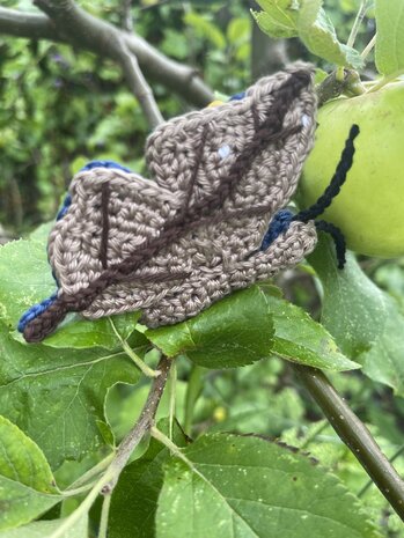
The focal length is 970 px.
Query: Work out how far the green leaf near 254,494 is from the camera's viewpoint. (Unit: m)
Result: ~0.352 meters
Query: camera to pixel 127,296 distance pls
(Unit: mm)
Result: ~375 millimeters
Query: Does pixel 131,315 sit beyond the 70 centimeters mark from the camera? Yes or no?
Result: no
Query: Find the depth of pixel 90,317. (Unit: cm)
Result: ~37.3 centimeters
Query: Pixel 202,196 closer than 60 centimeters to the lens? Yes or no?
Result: yes
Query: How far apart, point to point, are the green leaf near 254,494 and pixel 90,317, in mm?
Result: ~91 millimeters
